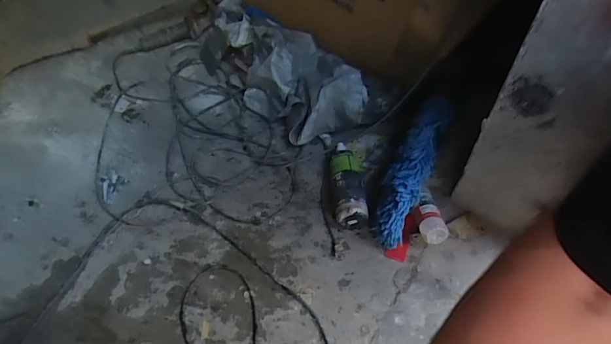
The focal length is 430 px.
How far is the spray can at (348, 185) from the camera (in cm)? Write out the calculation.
Opposite edges: (342, 142), (352, 228)
Physical span ≈ 23.2 cm
Apparent span = sqrt((352 - 342)^2 + (228 - 142)^2) = 87 px
Depth = focal length * physical span / apparent span = 430 * 23.2 / 87 = 114.7 cm
